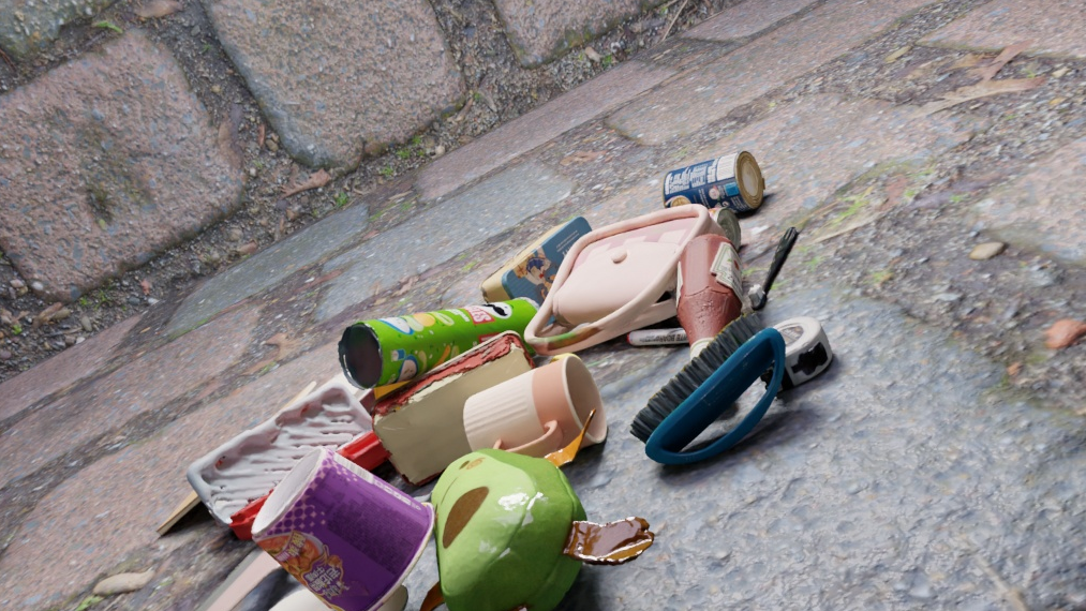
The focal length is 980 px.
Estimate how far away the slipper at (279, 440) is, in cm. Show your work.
Edge pixels: (201, 499), (370, 391)
True size across the line of sight ~ 23.1 cm
Size in the image = sqrt((370 - 201)**2 + (499 - 391)**2) = 201 px
Depth = focal length * true size / size in the image = 980 * 23.1 / 201 = 112.6 cm
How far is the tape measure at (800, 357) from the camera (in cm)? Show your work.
Edge pixels: (798, 317), (808, 381)
True size across the line of sight ~ 5.5 cm
Size in the image = sqrt((808 - 798)**2 + (381 - 317)**2) = 65 px
Depth = focal length * true size / size in the image = 980 * 5.5 / 65 = 82.9 cm
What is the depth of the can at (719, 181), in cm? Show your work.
Edge pixels: (662, 183), (765, 183)
True size across the line of sight ~ 13.1 cm
Size in the image = 765 - 662 = 103 px
Depth = focal length * true size / size in the image = 980 * 13.1 / 103 = 124.6 cm
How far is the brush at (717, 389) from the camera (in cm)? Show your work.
Edge pixels: (653, 460), (783, 337)
True size across the line of sight ~ 14.2 cm
Size in the image = sqrt((783 - 653)**2 + (460 - 337)**2) = 179 px
Depth = focal length * true size / size in the image = 980 * 14.2 / 179 = 77.7 cm
